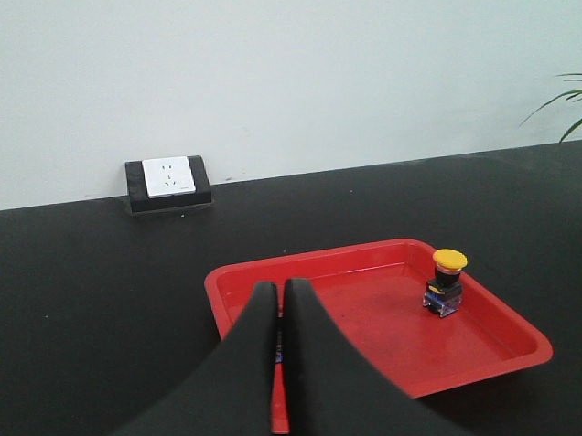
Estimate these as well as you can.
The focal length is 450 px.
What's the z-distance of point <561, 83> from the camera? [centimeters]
120.5
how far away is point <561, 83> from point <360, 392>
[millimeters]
1388
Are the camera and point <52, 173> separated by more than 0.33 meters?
yes
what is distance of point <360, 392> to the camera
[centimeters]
7.1
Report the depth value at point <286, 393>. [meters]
0.111
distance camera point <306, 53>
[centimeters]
90.0
